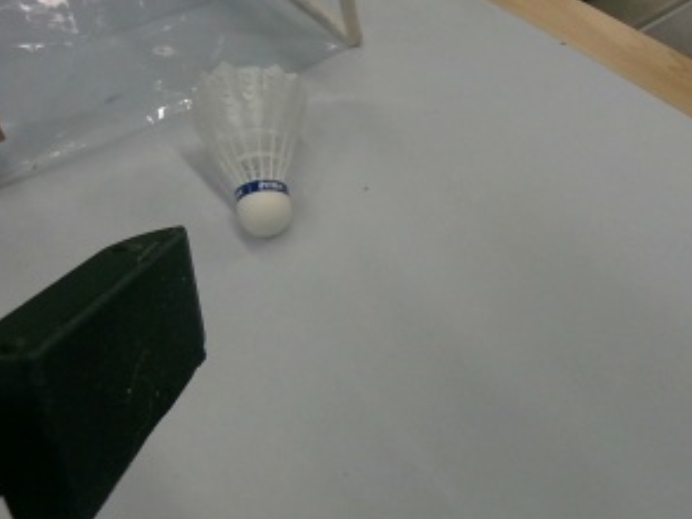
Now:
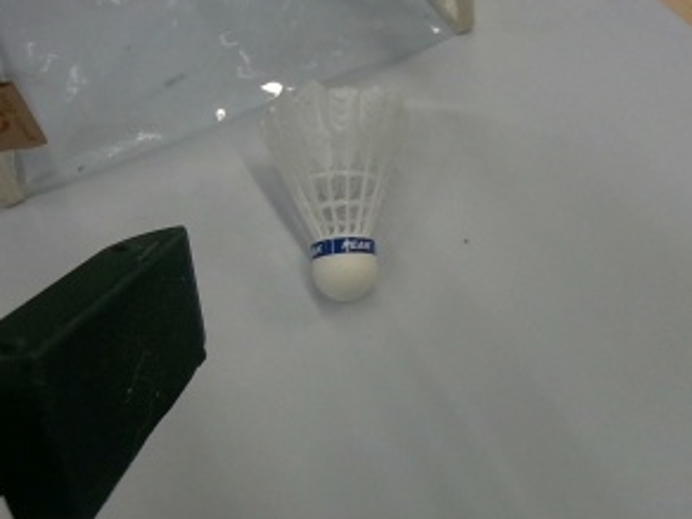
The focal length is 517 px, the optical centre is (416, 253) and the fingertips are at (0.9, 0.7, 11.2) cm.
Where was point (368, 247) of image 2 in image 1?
[281, 188]
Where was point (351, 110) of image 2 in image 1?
[256, 82]
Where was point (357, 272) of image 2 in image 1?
[272, 208]
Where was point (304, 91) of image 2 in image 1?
[217, 69]
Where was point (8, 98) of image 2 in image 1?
out of view
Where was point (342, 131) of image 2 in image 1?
[250, 98]
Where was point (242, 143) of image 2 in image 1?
[174, 137]
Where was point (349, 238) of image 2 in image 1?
[263, 180]
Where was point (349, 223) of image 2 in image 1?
[263, 171]
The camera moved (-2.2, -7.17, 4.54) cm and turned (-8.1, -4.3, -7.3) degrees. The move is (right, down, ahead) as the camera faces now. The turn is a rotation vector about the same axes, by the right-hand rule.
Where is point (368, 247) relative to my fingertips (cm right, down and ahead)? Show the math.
Same point in image 1: (281, 188)
Lens distortion: small
Corrected for the turn = (281, 188) rotated by (8.1, 4.3, 7.3) degrees = (332, 99)
Shift in y = 99 - 247 = -148 px
Pixels from centre = 99 - 253 = -154 px
Depth = (focal length · move down - pixels from centre · move ahead) / shift = (517 · (-7.17) - (-154) · 4.54) / (-148) = (-3706.89 - (-699.16)) / (-148) = -3007.73 / (-148) = 20.3 cm
Right of the camera = (x - centre x) · depth / focal length = (368 - 416) · 20.3 / 517 = -1.9 cm
Down from the camera = (y - centre y) · depth / focal length = (247 - 253) · 20.3 / 517 = -0.2 cm
From the fingertips = (right, down, depth) - fingertips = (-1.9, -0.2, 20.3) - (0.9, 0.7, 11.2) = (-2.8, -0.9, 9.1) cm
If I closed now, would that point be between the fingertips? no
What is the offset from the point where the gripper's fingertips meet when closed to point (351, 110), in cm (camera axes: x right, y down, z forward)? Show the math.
Same point in image 1: (256, 82)
Lens distortion: small
Corrected for the turn = (256, 82) rotated by (8.1, 4.3, 7.3) degrees = (318, -17)
Shift in y = -17 - 110 = -127 px
Pixels from centre = -17 - 253 = -270 px
Depth = (focal length · move down - pixels from centre · move ahead) / shift = (517 · (-7.17) - (-270) · 4.54) / (-127) = (-3706.89 - (-1225.8)) / (-127) = -2481.09 / (-127) = 19.5 cm
Right of the camera = (x - centre x) · depth / focal length = (351 - 416) · 19.5 / 517 = -2.5 cm
Down from the camera = (y - centre y) · depth / focal length = (110 - 253) · 19.5 / 517 = -5.4 cm
From the fingertips = (right, down, depth) - fingertips = (-2.5, -5.4, 19.5) - (0.9, 0.7, 11.2) = (-3.4, -6.1, 8.3) cm
If I closed now, would that point be between the fingertips? no
